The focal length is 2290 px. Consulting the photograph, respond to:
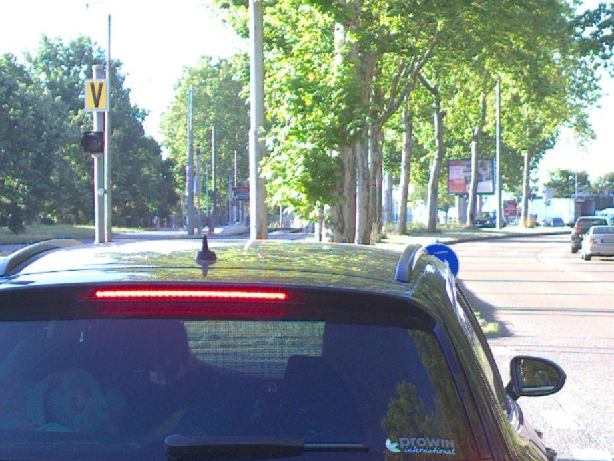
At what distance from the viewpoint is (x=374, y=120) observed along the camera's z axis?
4072 centimetres

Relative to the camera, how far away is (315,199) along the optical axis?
40772 mm

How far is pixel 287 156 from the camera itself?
4096cm

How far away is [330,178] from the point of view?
40849 millimetres

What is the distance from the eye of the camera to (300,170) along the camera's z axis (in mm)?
40832

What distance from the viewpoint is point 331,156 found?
134 ft

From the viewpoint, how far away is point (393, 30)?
167ft

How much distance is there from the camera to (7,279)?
544 centimetres
